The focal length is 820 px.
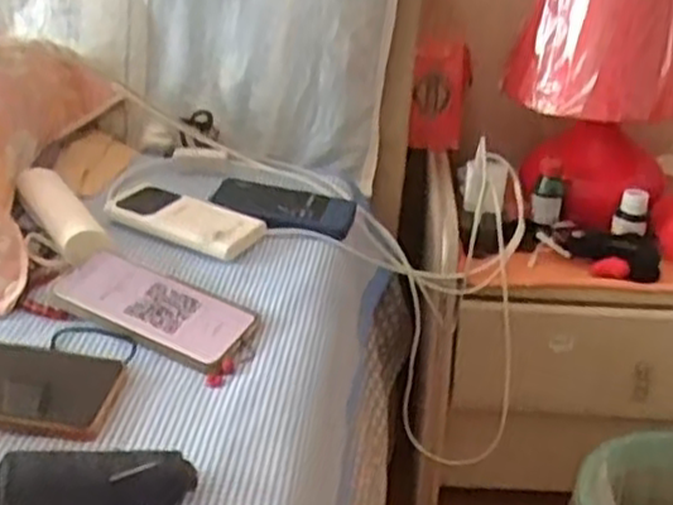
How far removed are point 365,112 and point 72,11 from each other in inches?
14.13

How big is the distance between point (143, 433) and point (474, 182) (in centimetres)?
58.3

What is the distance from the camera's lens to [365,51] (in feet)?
3.19

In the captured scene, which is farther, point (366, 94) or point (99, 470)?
point (366, 94)

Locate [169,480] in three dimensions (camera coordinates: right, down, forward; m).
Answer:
(-0.100, 0.137, 0.498)

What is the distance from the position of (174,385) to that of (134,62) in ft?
1.66

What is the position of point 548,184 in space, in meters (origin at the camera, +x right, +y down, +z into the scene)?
(0.267, -0.085, 1.022)

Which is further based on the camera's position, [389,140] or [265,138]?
[389,140]

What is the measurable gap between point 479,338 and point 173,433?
0.47 meters

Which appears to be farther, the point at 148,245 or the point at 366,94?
the point at 366,94

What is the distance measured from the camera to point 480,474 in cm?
104.1

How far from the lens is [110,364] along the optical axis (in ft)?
1.98

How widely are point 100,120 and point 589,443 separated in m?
0.71

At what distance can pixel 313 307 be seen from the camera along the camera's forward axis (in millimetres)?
737

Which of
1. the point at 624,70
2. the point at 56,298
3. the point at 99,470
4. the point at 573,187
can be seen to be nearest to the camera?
the point at 99,470

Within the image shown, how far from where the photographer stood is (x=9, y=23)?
974 mm

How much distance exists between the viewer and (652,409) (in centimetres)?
97.3

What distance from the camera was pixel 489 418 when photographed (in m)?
0.99

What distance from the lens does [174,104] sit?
1003 mm

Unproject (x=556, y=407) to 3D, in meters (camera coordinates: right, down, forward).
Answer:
(0.264, 0.186, 0.977)

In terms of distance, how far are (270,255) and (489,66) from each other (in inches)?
31.76

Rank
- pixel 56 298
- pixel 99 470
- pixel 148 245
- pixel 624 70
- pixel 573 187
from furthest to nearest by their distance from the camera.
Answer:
pixel 573 187, pixel 624 70, pixel 148 245, pixel 56 298, pixel 99 470

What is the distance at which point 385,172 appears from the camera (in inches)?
41.64
